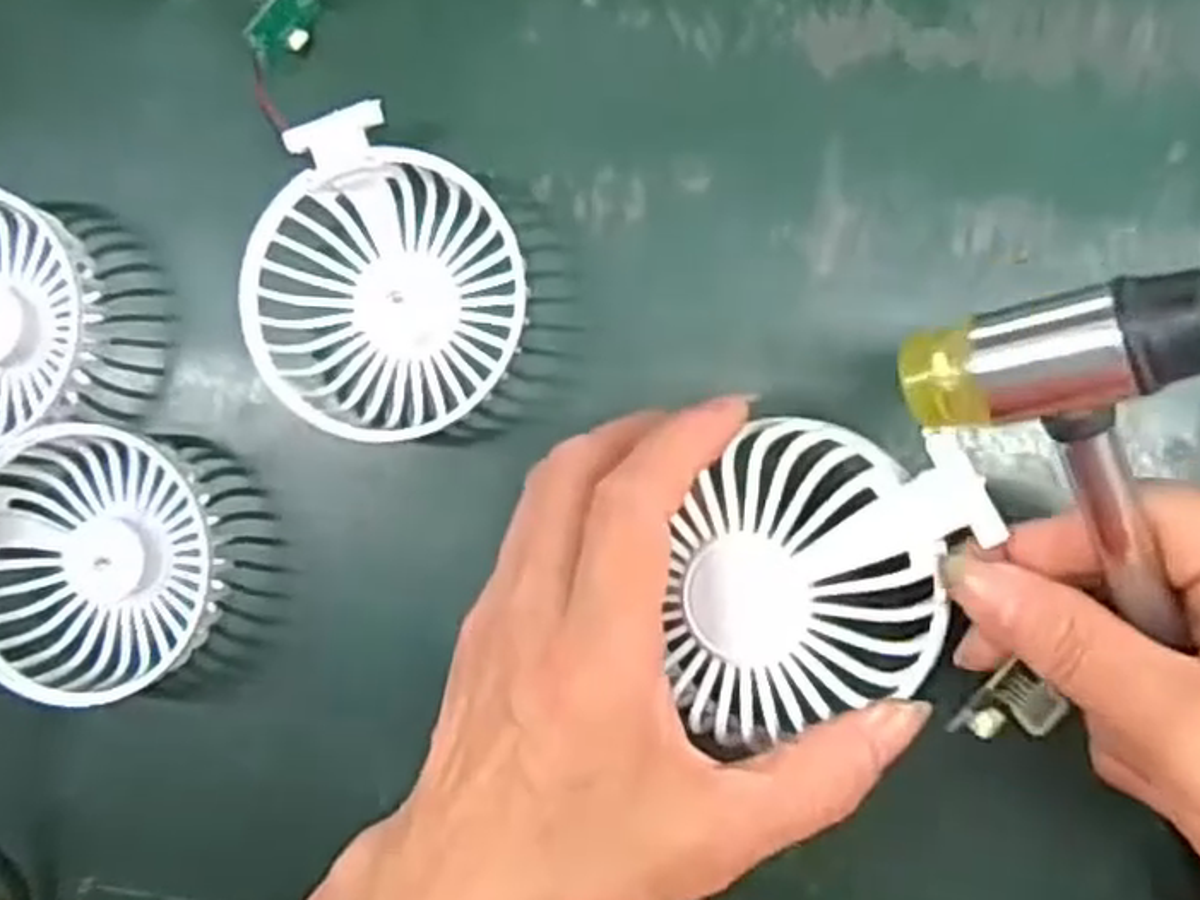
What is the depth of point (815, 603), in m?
0.280
